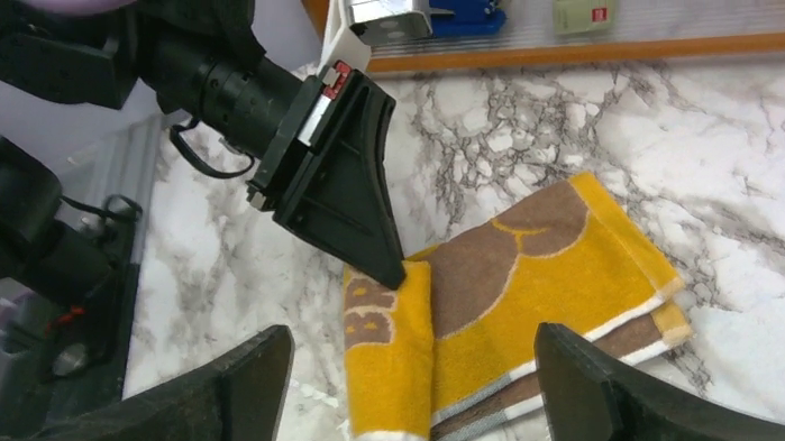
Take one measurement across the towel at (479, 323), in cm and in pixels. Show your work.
Actual span ≈ 19.1 cm
Edge pixels: (348, 393), (643, 237)
Span in the image = √((643 - 348)² + (393 - 237)²) = 334 px
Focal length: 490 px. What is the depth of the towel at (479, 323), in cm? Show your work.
Distance = focal length × actual span / span in the image = 490 × 19.1 / 334 = 28.0 cm
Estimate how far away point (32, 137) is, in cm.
62.7
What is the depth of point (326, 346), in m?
0.350
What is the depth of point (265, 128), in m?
0.281
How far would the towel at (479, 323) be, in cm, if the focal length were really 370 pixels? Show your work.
Distance = focal length × actual span / span in the image = 370 × 19.1 / 334 = 21.2 cm
